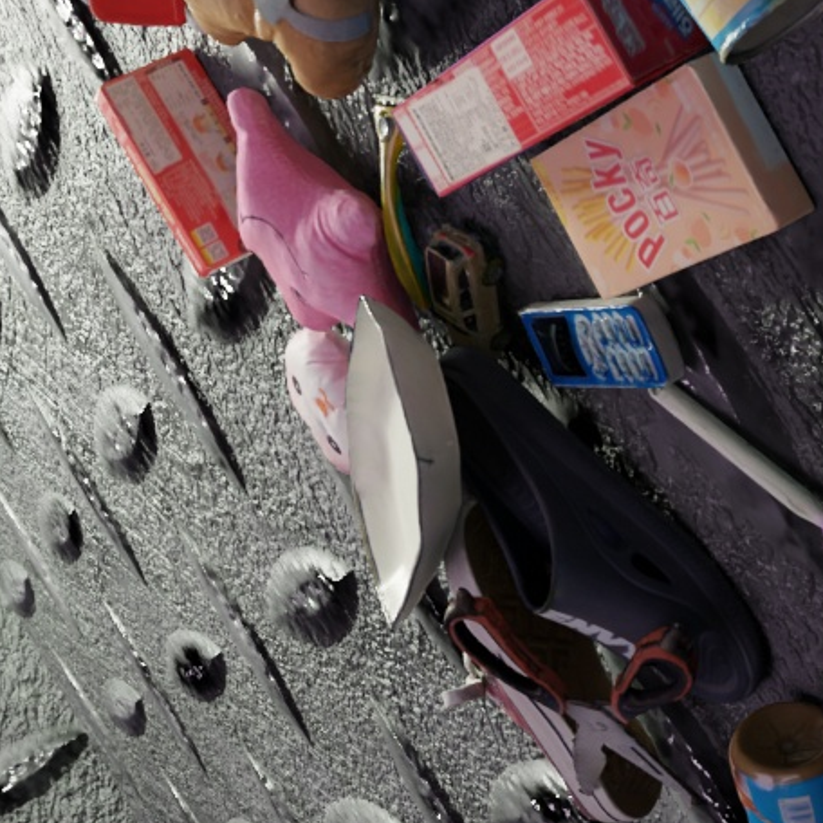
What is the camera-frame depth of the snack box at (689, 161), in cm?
79.1
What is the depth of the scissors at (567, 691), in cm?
96.3
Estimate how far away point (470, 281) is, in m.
0.97
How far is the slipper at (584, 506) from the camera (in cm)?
97.0
